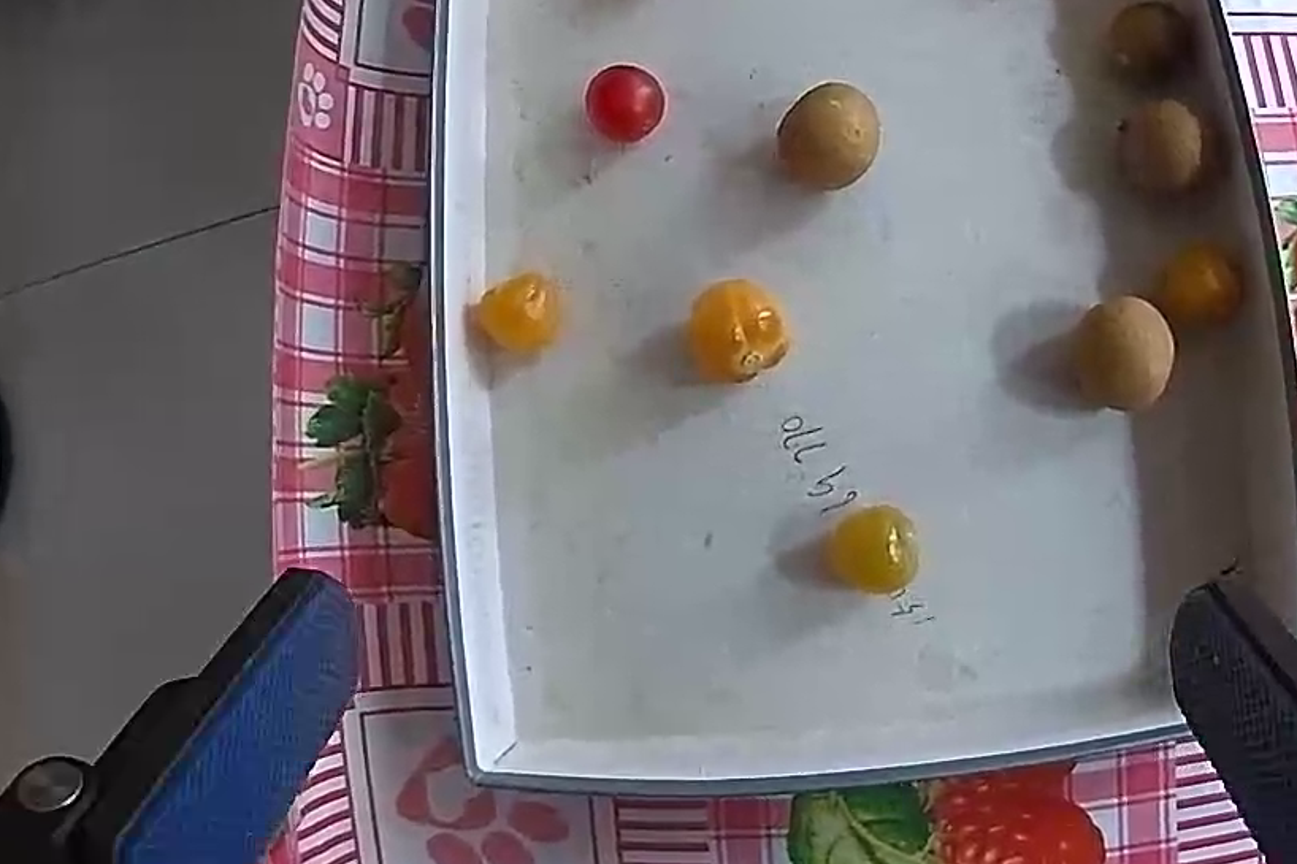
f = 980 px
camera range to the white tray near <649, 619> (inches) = 9.7
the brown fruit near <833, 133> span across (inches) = 1.1
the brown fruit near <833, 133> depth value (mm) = 241
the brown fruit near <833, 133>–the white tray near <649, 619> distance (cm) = 13.4
